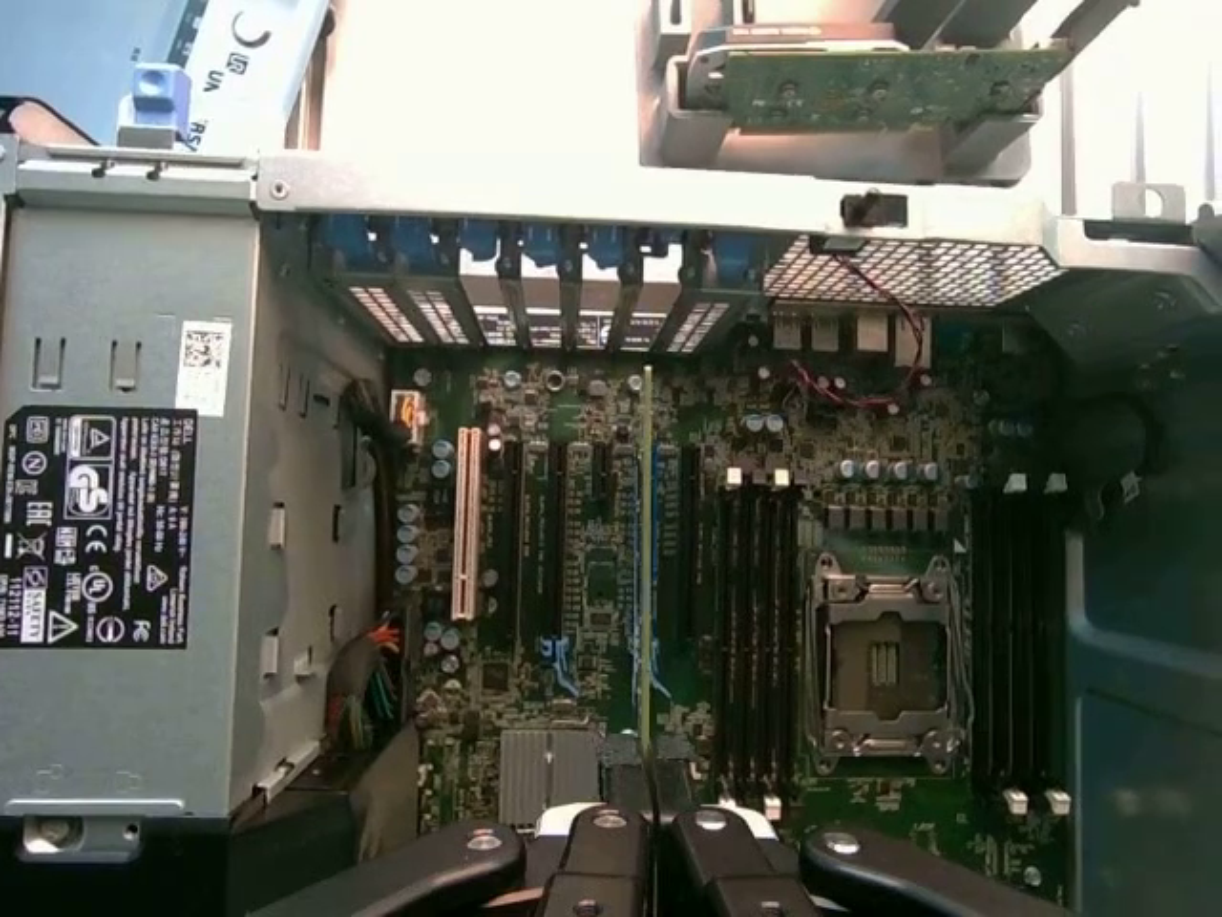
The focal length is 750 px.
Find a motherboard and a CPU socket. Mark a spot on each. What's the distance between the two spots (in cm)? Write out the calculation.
Motherboard: pixel (804, 516), depth: about 35.9 cm
CPU socket: pixel (884, 648), depth: about 35.5 cm
Difference across the image: about 7.3 cm
Depth difference = 35.9 - 35.5 = 0.4 cm
Total distance = sqrt(difference across the image^2 + depth difference^2) = sqrt(7.3^2 + 0.4^2) = 7.3 cm
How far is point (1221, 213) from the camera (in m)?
0.230
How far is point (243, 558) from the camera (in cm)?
20.4
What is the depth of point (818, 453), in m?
0.362
